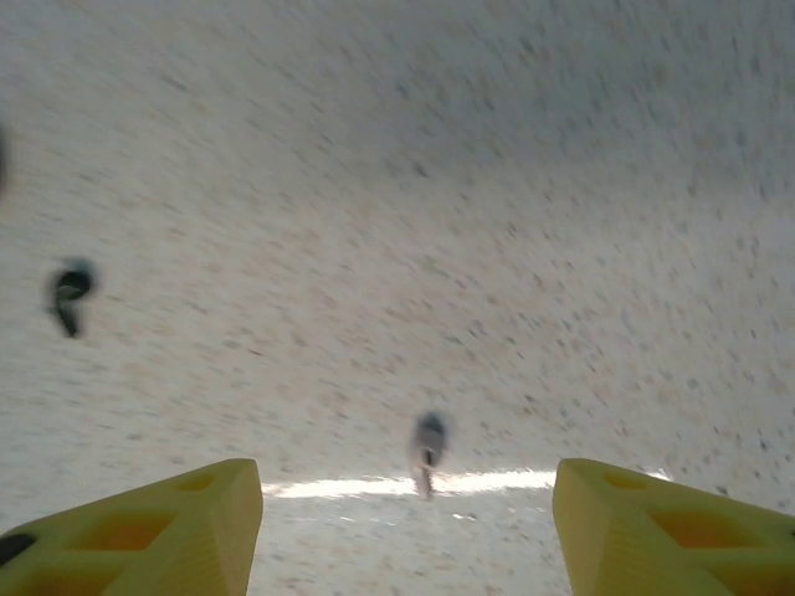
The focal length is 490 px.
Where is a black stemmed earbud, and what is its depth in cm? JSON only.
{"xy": [68, 292], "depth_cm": 21.7}
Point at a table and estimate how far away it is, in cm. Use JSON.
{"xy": [497, 186], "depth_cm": 18.5}
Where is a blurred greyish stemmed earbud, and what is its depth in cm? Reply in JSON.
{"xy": [425, 451], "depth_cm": 20.3}
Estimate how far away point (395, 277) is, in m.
0.197
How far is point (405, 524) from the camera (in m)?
0.210
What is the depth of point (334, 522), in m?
0.216
